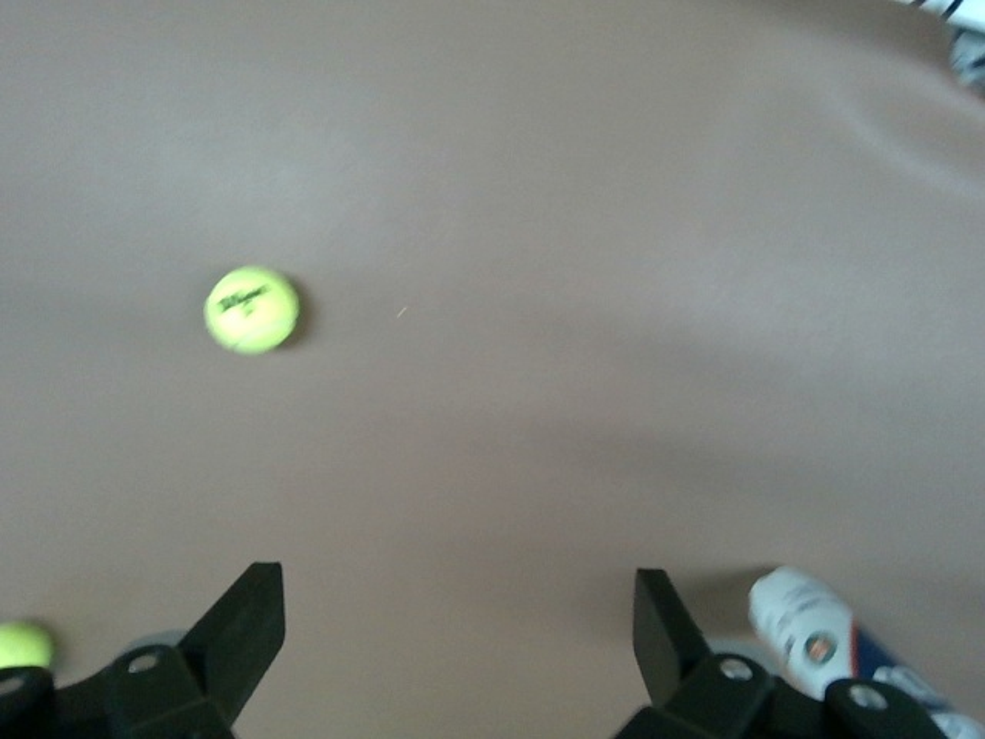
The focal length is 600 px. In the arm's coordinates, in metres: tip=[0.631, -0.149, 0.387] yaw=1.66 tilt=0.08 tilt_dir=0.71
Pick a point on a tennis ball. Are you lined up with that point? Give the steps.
Tennis ball: at (251, 308)
Where the gripper would land: (467, 380)
Error right in the image ≈ -0.170 m
Error up in the image ≈ 0.072 m
Image right, in the arm's axes = (cos(yaw), sin(yaw)) = (cos(1.66), sin(1.66)) = (-0.089, 0.996)
Image up, in the arm's axes = (-sin(yaw), cos(yaw)) = (-0.996, -0.089)
Move = error right × image right + error up × image up = -0.170 × (-0.089, 0.996) + 0.072 × (-0.996, -0.089) = (-0.057, -0.176) m
Target = tip + move = (0.631, -0.149) + (-0.057, -0.176) = (0.574, -0.325) m
Length of the move = √((-0.057)² + (-0.176)²) = 0.185 m
Lined up (within 0.02 m)? 0.185 ≥ 0.02, so no
